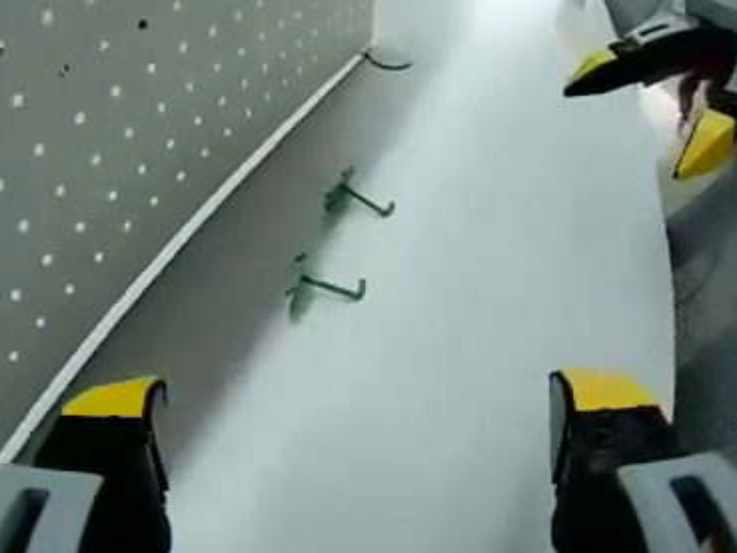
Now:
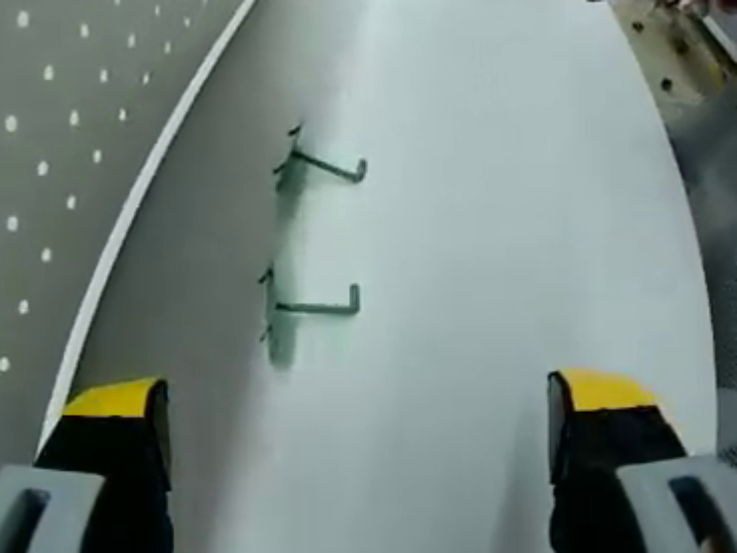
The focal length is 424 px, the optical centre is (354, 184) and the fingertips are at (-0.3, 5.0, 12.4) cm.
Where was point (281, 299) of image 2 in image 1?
[307, 275]
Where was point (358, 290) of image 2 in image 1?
[365, 283]
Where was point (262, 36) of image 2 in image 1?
[334, 114]
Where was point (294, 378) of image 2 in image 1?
[303, 329]
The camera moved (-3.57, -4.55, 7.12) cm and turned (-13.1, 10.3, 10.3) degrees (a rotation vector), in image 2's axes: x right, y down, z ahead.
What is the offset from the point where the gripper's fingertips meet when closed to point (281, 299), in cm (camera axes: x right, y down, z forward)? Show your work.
Same point in image 1: (307, 275)
Lens distortion: small
Corrected for the turn = (307, 275) rotated by (13.1, -10.3, -10.3) degrees = (238, 192)
Parallax in y = 192 - 299 = -107 px
Pixels from centre = 192 - 184 = 8 px
Depth = (focal length · move down - pixels from centre · move ahead) / parallax = (424 · (-4.55) - 8 · 7.12) / (-107) = (-1929.2 - 56.96) / (-107) = -1986.16 / (-107) = 18.6 cm
Right of the camera ≈ -3.3 cm
Down from the camera ≈ 5.3 cm
From the fingertips = (right, down, depth) - fingertips = (-3.3, 5.3, 18.6) - (-0.3, 5.0, 12.4) = (-3.0, 0.3, 6.2) cm
Would the fingertips close on that exact spot? no
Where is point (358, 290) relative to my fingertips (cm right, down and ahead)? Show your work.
Same point in image 1: (365, 283)
Lens distortion: small
Corrected for the turn = (365, 283) rotated by (13.1, -10.3, -10.3) degrees = (298, 188)
Parallax in y = 188 - 290 = -102 px
Pixels from centre = 188 - 184 = 4 px
Depth = (focal length · move down - pixels from centre · move ahead) / parallax = (424 · (-4.55) - 4 · 7.12) / (-102) = (-1929.2 - 28.48) / (-102) = -1957.68 / (-102) = 19.2 cm
Right of the camera = (x - centre x) · depth / focal length = (358 - 354) · 19.2 / 424 = 0.2 cm
Down from the camera = (y - centre y) · depth / focal length = (290 - 184) · 19.2 / 424 = 4.8 cm
From the fingertips = (right, down, depth) - fingertips = (0.2, 4.8, 19.2) - (-0.3, 5.0, 12.4) = (0.5, -0.2, 6.8) cm
Would the fingertips close on that exact spot? no
